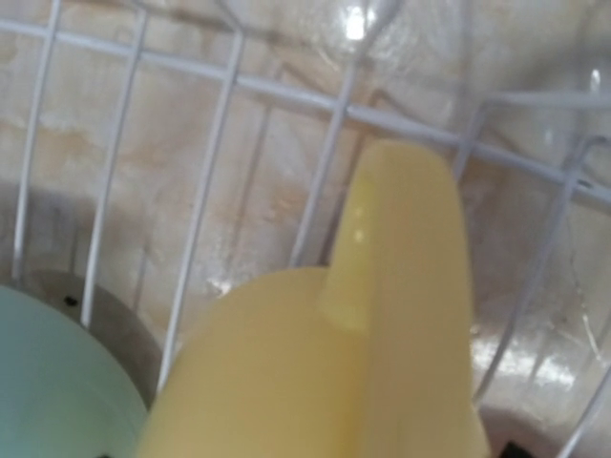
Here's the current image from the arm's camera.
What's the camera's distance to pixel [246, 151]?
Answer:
150 mm
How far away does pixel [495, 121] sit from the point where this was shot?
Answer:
131 mm
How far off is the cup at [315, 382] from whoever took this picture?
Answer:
84 mm
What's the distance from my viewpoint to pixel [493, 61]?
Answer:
128 mm
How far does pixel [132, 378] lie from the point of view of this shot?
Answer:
179 mm
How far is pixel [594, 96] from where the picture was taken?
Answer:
123 mm
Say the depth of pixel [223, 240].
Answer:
158 mm
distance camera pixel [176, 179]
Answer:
158 mm
